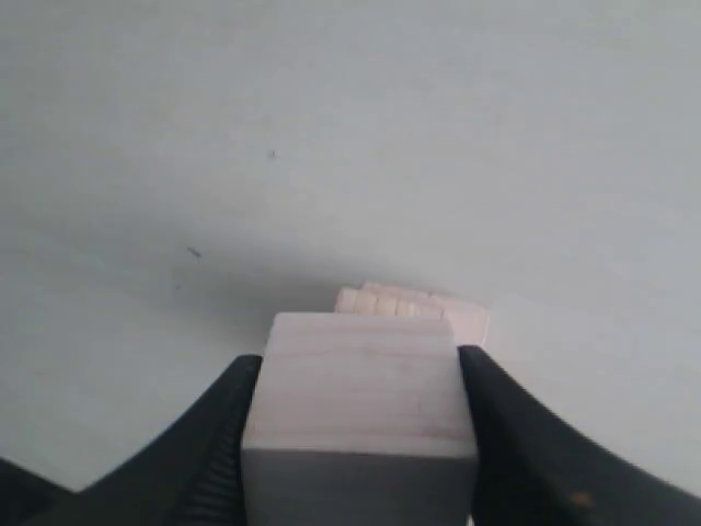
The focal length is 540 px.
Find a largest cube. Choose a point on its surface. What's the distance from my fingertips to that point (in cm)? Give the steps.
Where the fingertips would meet: pixel (355, 393), depth ≈ 12.0 cm
Largest cube: pixel (358, 437), depth ≈ 9.9 cm
Ahead = object depth − fingertip depth = 9.9 − 12.0 = -2.1 cm
Right of the fingertips ≈ 0.0 cm
Down from the fingertips ≈ 0.2 cm
Distance = √(ahead² + right² + down²) = √((-2.1)² + 0.0² + 0.2²) = 2.1 cm
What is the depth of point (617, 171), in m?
0.396
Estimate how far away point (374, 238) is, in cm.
42.6
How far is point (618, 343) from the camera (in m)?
0.376
